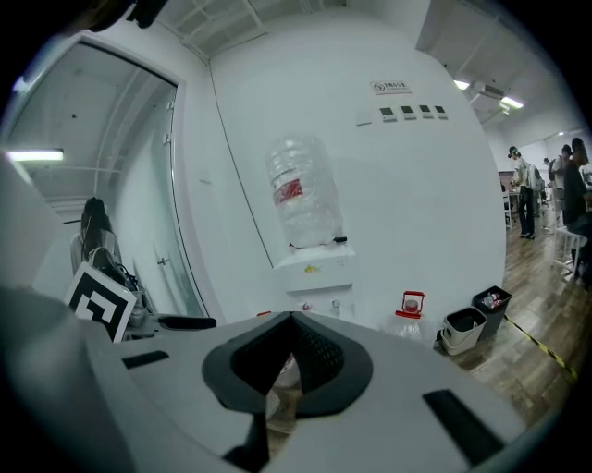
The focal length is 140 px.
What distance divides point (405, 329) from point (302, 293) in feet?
1.682

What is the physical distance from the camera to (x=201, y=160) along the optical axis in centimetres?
73.7

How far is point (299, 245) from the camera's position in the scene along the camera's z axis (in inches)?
21.85

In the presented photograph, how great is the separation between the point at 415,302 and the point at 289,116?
1.142 meters

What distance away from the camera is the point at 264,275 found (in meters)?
0.814

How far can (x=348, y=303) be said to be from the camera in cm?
47.0

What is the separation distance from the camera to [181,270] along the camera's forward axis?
0.680m

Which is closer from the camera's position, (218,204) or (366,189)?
(366,189)

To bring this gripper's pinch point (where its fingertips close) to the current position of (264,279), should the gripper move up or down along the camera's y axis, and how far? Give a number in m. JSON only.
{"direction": "down", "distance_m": 0.196}

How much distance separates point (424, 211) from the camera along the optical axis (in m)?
0.548

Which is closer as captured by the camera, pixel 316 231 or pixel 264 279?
pixel 316 231

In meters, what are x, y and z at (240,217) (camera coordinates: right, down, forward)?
(-0.329, -0.125, 0.795)

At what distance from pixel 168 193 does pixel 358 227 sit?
103.3 centimetres

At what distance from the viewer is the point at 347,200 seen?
0.648m

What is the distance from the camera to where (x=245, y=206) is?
0.775 meters

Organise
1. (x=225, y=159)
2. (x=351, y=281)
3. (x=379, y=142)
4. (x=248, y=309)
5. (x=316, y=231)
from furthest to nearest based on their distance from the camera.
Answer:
(x=248, y=309), (x=225, y=159), (x=379, y=142), (x=316, y=231), (x=351, y=281)

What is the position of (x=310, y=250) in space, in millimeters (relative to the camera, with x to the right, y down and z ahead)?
(58, 48, 531)

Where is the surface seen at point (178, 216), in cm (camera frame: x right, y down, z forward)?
(-60.1, -11.3, 59.7)

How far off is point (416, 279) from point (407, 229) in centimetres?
28.1

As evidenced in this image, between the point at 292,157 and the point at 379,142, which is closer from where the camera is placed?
the point at 292,157

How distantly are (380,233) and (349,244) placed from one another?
167 millimetres

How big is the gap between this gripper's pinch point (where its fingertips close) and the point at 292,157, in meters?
0.483

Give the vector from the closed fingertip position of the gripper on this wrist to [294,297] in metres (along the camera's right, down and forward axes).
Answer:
(0.005, 0.172, 0.397)

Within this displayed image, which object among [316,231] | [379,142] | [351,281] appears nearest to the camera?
[351,281]

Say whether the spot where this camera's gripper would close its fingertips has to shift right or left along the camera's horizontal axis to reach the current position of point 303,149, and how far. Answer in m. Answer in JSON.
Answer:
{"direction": "right", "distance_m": 0.037}

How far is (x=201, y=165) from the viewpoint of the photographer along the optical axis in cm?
73.7

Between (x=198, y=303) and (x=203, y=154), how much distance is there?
0.934 m
